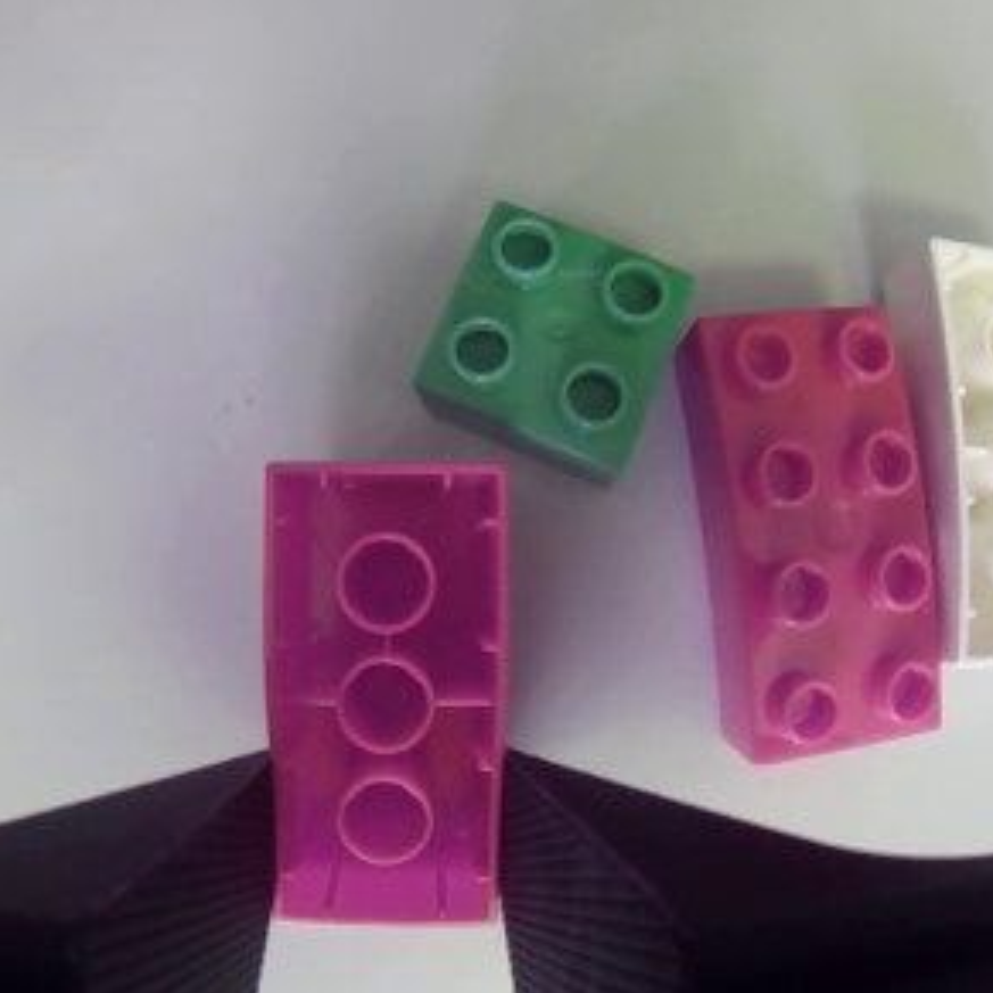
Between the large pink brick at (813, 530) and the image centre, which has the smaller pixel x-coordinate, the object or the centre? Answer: The centre
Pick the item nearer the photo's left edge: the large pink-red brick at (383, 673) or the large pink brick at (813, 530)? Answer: The large pink-red brick
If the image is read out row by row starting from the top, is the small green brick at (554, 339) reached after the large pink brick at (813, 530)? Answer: No
